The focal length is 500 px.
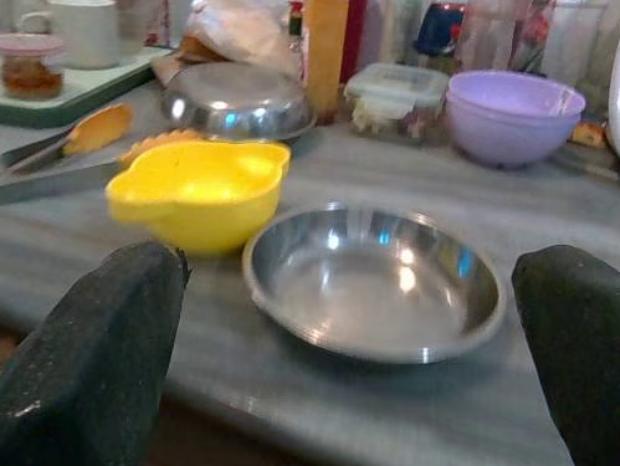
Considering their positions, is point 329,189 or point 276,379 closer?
point 276,379

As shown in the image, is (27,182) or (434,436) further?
(27,182)

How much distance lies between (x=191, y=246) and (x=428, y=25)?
0.540 meters

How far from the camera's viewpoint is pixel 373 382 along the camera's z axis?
0.905 ft

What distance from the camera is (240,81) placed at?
1.847 feet

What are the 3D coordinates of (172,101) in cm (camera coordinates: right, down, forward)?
(-15.0, -14.3, 54.4)

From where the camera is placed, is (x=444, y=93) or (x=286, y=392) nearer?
(x=286, y=392)

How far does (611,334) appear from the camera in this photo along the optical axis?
0.071 metres

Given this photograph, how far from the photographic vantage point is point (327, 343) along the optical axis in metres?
0.267

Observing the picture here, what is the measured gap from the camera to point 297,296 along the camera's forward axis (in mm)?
327

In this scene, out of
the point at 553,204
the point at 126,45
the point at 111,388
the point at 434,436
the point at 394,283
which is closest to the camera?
the point at 111,388

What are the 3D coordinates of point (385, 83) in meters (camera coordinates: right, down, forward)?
(0.091, -0.181, 0.613)

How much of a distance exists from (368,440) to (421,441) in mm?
26

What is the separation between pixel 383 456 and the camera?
241 mm

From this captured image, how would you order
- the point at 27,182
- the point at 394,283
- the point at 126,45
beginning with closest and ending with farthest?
the point at 394,283, the point at 27,182, the point at 126,45

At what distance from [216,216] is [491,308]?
0.183 m

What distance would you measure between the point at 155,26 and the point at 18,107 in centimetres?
40.7

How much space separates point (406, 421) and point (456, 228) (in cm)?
21.0

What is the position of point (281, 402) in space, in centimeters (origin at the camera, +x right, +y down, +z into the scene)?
(-1.5, 8.7, 26.1)

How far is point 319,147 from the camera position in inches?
22.38

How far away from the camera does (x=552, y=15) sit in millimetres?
669

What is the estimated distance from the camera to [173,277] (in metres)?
0.094

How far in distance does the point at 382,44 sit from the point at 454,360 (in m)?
0.620
